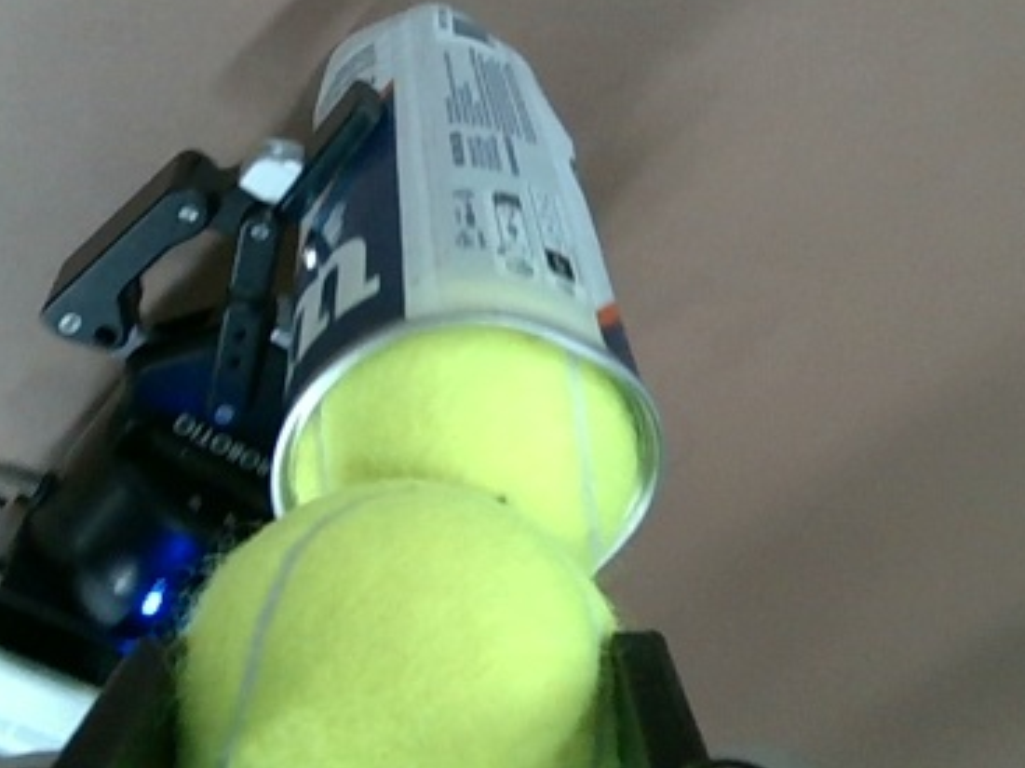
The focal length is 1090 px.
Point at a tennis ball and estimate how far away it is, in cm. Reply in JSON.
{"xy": [397, 738], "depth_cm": 12.8}
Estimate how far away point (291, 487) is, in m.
0.198
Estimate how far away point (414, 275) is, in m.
0.204
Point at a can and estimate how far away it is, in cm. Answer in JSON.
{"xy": [453, 224], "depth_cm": 21.9}
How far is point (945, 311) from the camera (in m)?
0.462
